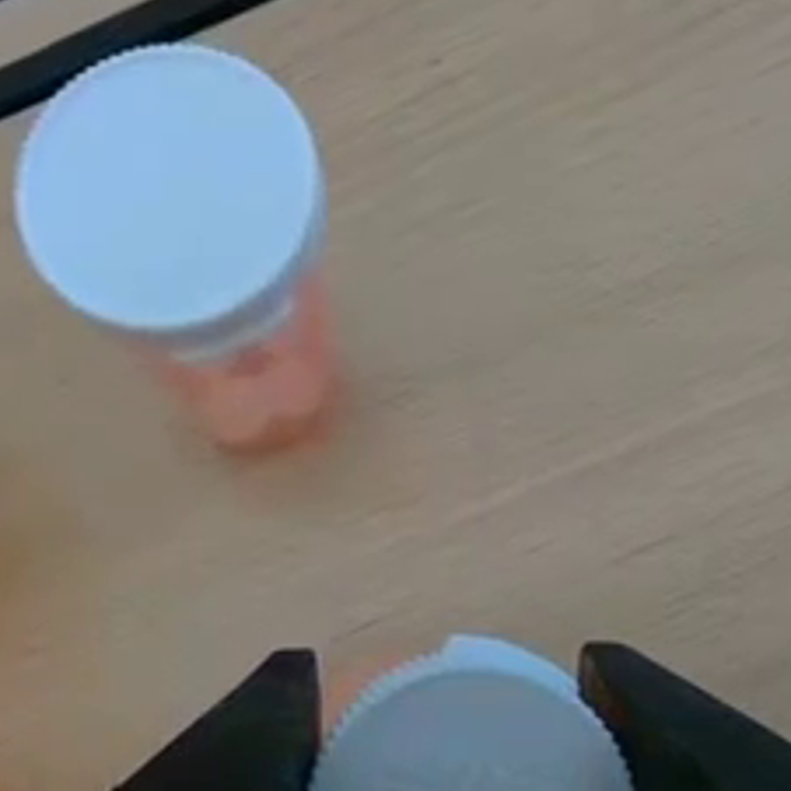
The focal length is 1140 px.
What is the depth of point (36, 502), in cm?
15.5
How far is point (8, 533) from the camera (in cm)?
15.4
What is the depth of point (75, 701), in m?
0.151
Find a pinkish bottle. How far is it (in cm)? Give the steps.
Pixel: (169, 162)
Edge pixels: (31, 258), (318, 241)
Size in the image = √((318 − 31)² + (258 − 241)²) = 288 px
Real size ≈ 2.4 cm
Depth = focal length × real size ÷ size in the image = 1140 × 2.4 ÷ 288 = 9.5 cm
